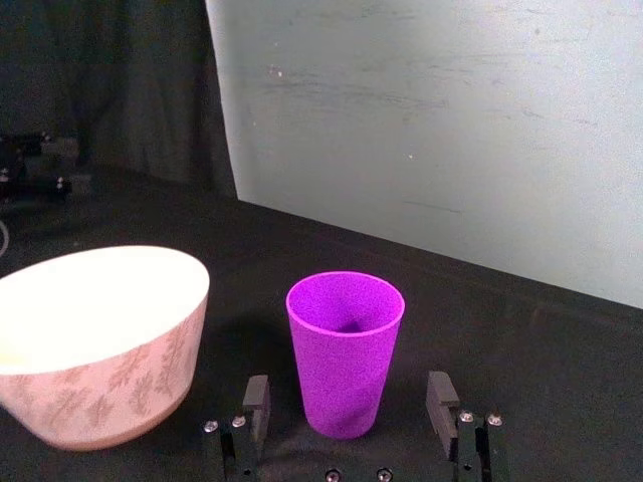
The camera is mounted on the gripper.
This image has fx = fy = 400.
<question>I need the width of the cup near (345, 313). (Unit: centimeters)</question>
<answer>Best guess: 5.4 cm.</answer>
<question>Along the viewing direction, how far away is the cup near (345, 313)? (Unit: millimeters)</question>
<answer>It's 257 mm away.</answer>
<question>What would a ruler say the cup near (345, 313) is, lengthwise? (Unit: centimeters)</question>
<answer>Estimated 9.8 cm.</answer>
